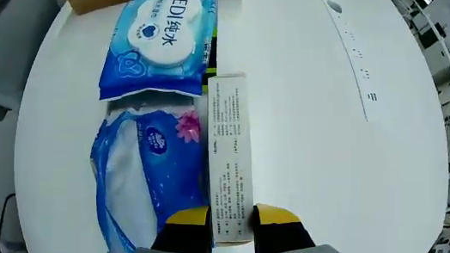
**Any idea how wide the box at 230,179 is, in mm? Number only.**
29

**How far is the box at 230,179 from me, looking through this camera, in mm? Number only.**
121

**What depth would a depth sensor at the camera report for the blue wipes pack at 160,46, in mm? Number only.**
154

